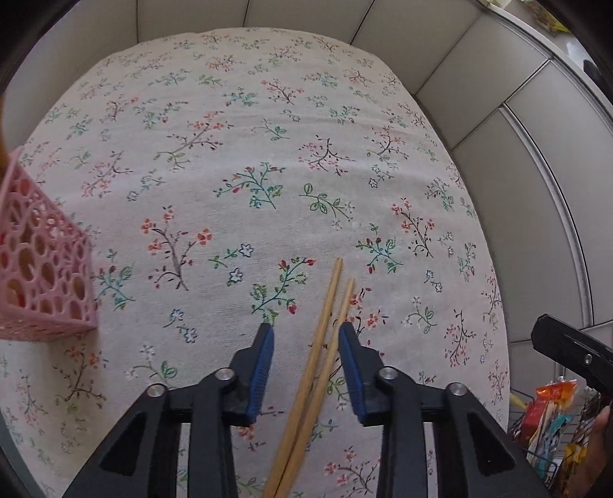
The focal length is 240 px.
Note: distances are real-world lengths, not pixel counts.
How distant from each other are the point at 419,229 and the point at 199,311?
19.6cm

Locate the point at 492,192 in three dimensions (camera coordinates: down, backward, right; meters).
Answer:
(-0.261, -0.587, 0.620)

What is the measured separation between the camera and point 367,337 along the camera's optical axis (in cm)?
16.1

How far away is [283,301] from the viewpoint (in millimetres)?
151

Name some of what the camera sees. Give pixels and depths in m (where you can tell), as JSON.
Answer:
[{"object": "floral tablecloth", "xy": [245, 154], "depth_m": 0.176}, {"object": "pink perforated holder", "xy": [41, 264]}]

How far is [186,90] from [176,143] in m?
0.097

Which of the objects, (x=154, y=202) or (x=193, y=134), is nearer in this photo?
(x=154, y=202)

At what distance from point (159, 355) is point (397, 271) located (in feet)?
0.606

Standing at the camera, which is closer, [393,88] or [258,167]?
[258,167]

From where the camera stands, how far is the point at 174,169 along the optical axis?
0.154 meters

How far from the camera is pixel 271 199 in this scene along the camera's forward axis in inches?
6.64

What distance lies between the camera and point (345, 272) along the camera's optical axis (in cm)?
16.9

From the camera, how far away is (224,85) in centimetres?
19.8

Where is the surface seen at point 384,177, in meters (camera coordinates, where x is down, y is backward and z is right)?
(-0.089, -0.209, 0.074)

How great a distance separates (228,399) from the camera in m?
0.068

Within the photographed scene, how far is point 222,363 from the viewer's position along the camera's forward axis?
12.9 cm

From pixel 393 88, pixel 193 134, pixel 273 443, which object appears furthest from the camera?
pixel 393 88

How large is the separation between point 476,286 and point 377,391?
0.699ft
